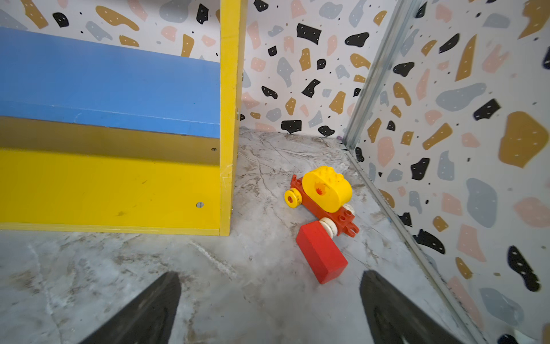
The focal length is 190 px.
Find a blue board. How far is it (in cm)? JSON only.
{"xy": [69, 80], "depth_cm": 17.2}
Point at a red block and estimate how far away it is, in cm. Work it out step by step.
Location: (323, 256)
Opposite edges: (306, 259), (334, 243)
Apparent span = √((334 - 306)² + (259 - 243)²) = 32 px
Real span ≈ 3.7 cm
Depth = focal length × real span / apparent span = 190 × 3.7 / 32 = 22.0 cm
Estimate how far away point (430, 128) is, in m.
0.336
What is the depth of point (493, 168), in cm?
25.0
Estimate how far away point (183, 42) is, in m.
0.385
